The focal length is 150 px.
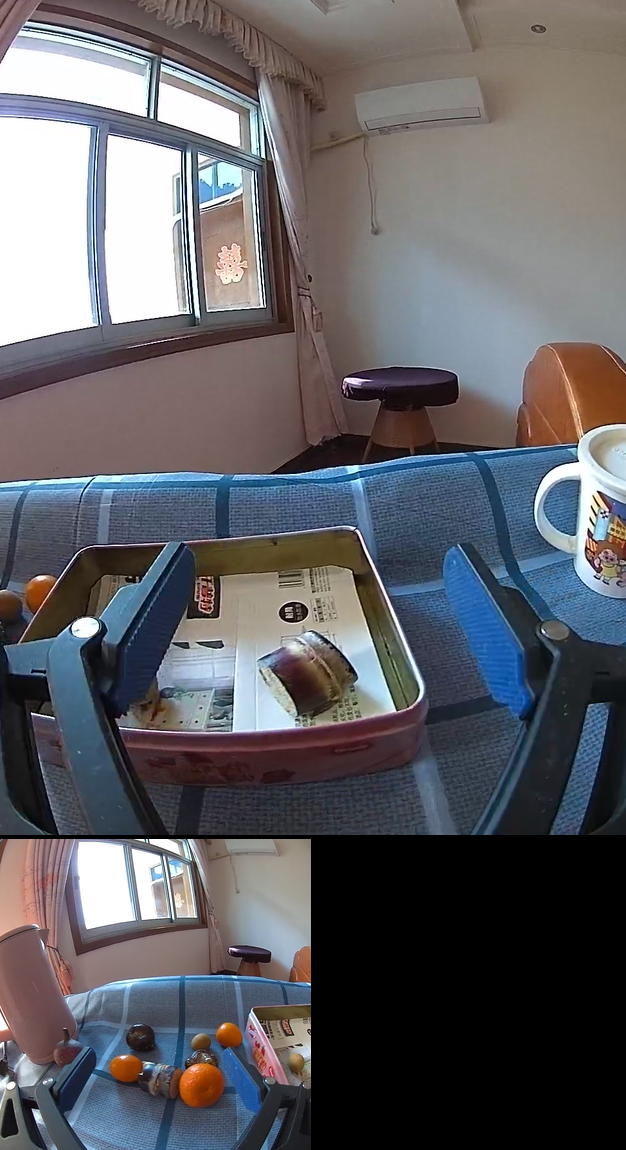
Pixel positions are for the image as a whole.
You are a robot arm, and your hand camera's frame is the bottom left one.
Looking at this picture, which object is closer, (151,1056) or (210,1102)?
(210,1102)

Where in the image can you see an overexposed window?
[138,884]

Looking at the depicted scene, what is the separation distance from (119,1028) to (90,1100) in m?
0.143

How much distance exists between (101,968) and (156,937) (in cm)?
61.9

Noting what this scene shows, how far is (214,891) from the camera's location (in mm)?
1926

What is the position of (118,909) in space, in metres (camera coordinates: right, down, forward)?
(-0.315, -0.733, 1.135)

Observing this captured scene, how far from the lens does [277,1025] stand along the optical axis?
19.9 centimetres

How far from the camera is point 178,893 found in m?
1.635

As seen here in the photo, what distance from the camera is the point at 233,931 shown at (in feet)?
6.747

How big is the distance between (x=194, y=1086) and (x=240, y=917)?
8.300 ft

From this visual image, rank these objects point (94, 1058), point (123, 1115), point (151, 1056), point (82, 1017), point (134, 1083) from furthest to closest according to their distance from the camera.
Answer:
point (82, 1017), point (151, 1056), point (134, 1083), point (123, 1115), point (94, 1058)

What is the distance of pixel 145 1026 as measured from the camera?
0.230m

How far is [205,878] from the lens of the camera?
1615 mm

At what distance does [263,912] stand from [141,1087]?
254.0 cm

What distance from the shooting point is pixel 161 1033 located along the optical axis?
0.810ft

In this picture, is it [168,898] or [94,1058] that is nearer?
[94,1058]

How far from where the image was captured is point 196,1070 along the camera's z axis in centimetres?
12.9

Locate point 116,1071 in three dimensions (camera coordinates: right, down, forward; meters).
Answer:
(-0.047, 0.091, 0.160)
